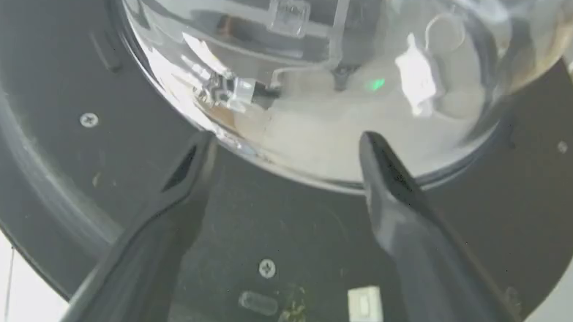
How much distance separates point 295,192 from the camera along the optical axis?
15.9 cm

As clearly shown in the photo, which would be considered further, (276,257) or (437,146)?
(437,146)

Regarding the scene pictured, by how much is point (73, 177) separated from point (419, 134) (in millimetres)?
156

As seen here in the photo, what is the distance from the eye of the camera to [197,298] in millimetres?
137

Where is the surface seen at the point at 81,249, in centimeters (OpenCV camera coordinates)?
(-7.5, 3.2, 13.2)

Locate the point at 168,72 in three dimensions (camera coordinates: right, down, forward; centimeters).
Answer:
(-5.1, -3.8, 14.9)

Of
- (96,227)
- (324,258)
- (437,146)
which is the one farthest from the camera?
(437,146)

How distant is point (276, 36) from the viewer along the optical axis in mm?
158

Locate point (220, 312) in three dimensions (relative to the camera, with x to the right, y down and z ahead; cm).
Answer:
(-2.5, 5.6, 13.9)

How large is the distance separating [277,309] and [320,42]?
0.12m

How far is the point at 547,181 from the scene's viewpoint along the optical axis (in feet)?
0.68

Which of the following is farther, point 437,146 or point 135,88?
point 437,146

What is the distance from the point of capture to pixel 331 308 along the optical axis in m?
0.15

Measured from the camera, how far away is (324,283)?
0.496 ft

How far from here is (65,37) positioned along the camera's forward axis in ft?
0.47

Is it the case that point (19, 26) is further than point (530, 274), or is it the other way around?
point (530, 274)

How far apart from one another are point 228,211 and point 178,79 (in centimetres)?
6.0

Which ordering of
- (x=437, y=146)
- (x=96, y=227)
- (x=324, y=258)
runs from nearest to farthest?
(x=96, y=227), (x=324, y=258), (x=437, y=146)

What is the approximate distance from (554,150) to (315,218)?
6.39 inches

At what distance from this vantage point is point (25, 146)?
13.3cm

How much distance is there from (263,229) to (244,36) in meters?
0.08

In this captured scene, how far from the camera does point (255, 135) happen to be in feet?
0.52

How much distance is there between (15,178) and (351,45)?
0.497ft
